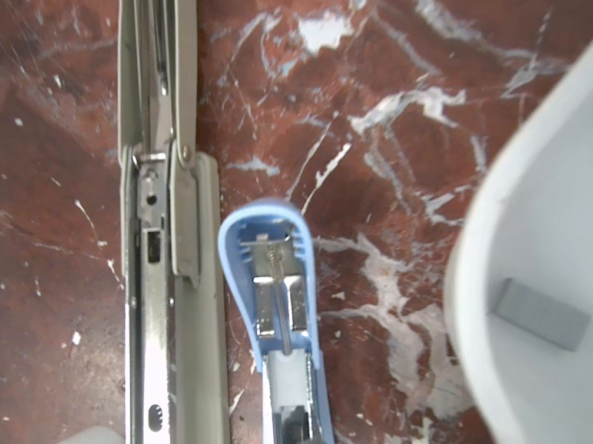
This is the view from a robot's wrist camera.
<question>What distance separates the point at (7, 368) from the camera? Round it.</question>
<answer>0.17 m</answer>
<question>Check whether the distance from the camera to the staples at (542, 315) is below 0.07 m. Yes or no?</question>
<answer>no</answer>
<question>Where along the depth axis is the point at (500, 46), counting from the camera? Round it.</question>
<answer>0.16 m</answer>
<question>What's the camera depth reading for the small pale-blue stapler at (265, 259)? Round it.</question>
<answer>0.12 m</answer>
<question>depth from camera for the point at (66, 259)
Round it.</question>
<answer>0.17 m</answer>
